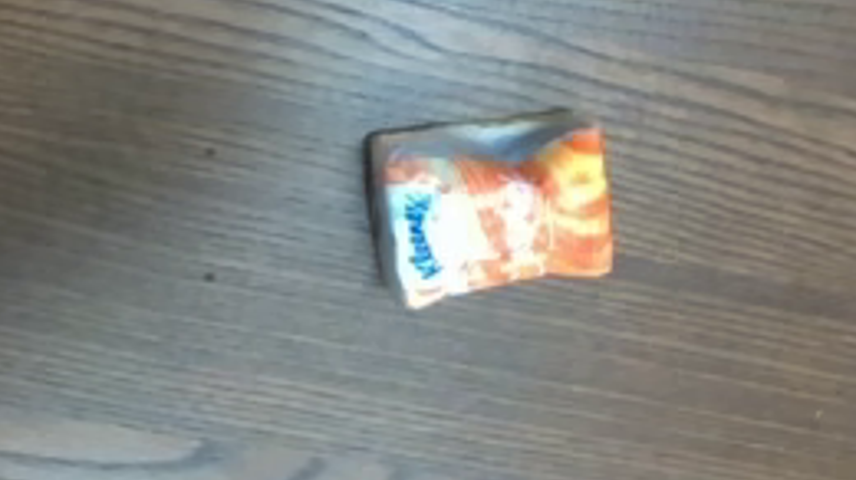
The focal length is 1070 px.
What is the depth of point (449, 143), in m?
0.364
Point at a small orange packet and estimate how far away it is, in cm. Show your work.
Position in the image: (488, 189)
Opposite edges: (373, 223), (608, 192)
Span in pixels = √((608 - 373)² + (223 - 192)²) = 237 px
Physical span ≈ 7.7 cm
Depth = focal length · physical span / span in pixels = 1070 · 7.7 / 237 = 34.8 cm
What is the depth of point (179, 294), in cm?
36.2
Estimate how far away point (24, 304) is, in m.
0.355
